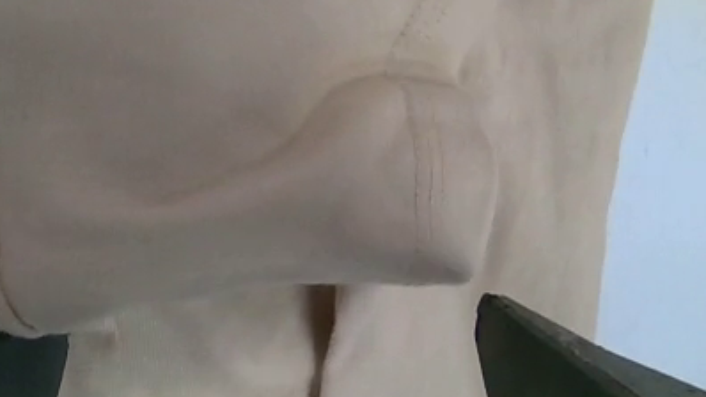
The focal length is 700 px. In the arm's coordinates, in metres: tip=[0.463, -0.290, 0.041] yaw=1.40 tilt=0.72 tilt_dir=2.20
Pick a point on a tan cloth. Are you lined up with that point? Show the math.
Tan cloth: at (135, 66)
Where the gripper would land if lowered vertically: (234, 291)
Gap right in the picture ≈ -0.016 m
Gap up in the picture ≈ 0.050 m
Picture right, in the arm's axes = (cos(yaw), sin(yaw)) = (cos(1.40), sin(1.40)) = (0.170, 0.985)
Picture up, in the arm's axes = (-sin(yaw), cos(yaw)) = (-0.985, 0.170)
Move = gap right × picture right + gap up × picture up = -0.016 × (0.170, 0.985) + 0.050 × (-0.985, 0.170) = (-0.052, -0.007) m
New position = tip + move = (0.463, -0.290) + (-0.052, -0.007) = (0.411, -0.297) m
Distance to move = √((-0.052)² + (-0.007)²) = 0.052 m
Lined up (within 0.02 m)? 0.052 ≥ 0.02, so no
